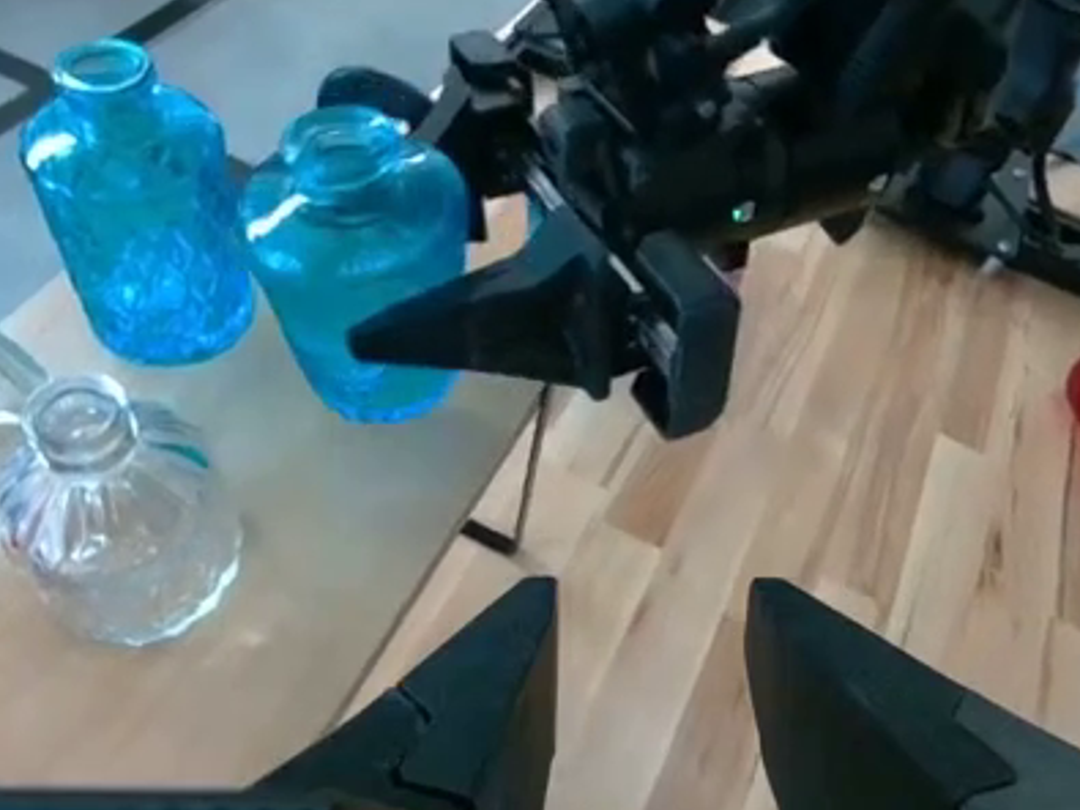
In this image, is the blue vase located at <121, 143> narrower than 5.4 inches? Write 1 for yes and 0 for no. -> 1
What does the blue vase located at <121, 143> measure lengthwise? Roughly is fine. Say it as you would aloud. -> Four inches.
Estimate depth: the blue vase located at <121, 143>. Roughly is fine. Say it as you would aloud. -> Eleven inches.
